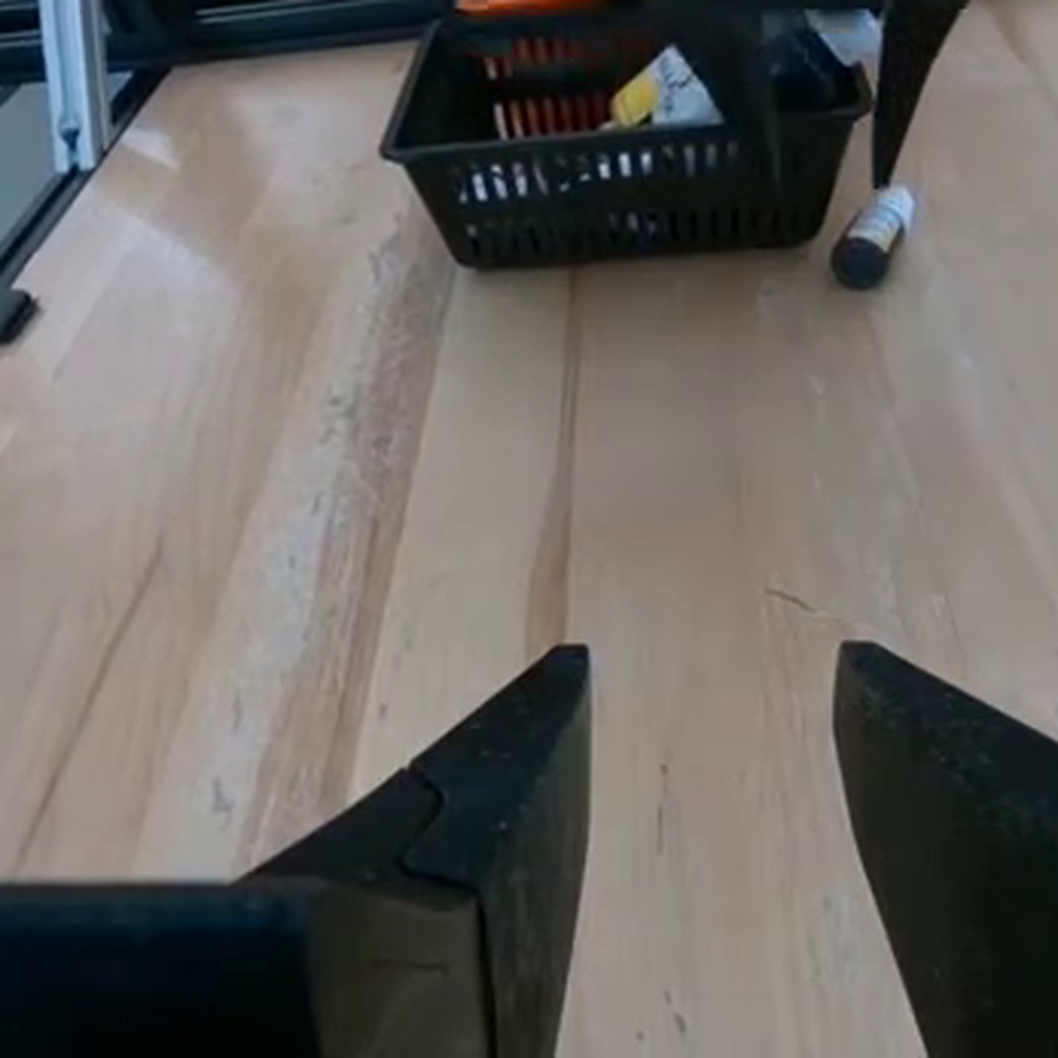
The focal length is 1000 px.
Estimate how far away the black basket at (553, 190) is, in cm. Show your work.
Real size: about 14.8 cm
Opposite edges: (382, 146), (848, 131)
Apparent size = sqrt((848 - 382)^2 + (146 - 131)^2) = 466 px
Distance = focal length * real size / apparent size = 1000 * 14.8 / 466 = 31.8 cm
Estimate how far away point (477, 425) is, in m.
0.307
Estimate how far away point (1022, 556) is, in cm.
24.9
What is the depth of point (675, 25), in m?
0.236
